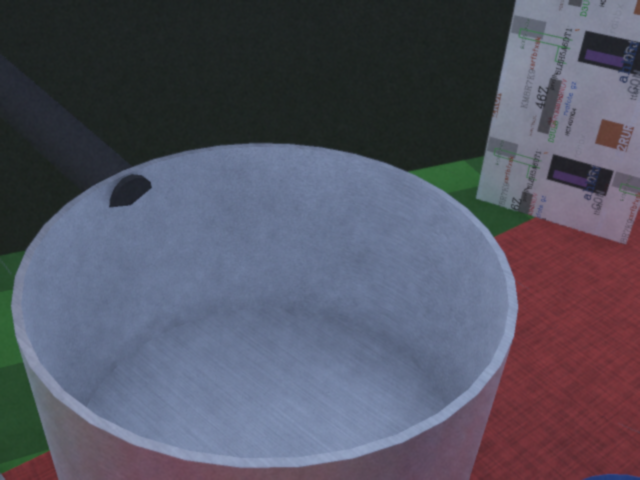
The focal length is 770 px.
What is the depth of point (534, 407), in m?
0.34
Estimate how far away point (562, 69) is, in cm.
41.4
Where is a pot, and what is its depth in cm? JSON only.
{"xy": [254, 312], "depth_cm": 38.1}
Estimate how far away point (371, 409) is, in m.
0.34
